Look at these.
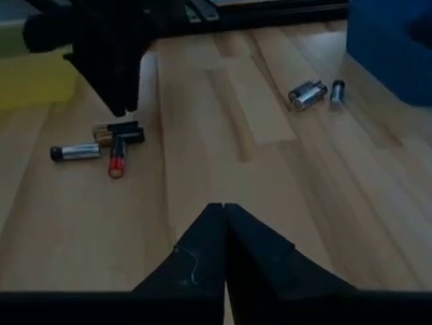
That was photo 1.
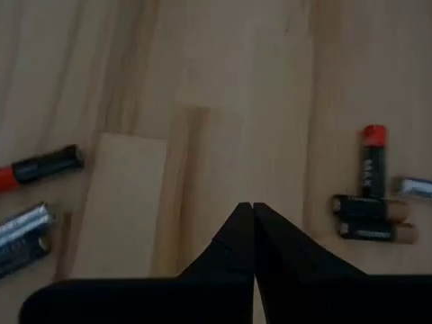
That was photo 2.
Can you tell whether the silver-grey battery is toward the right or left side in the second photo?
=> Left
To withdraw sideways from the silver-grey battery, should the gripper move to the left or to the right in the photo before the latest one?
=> Right
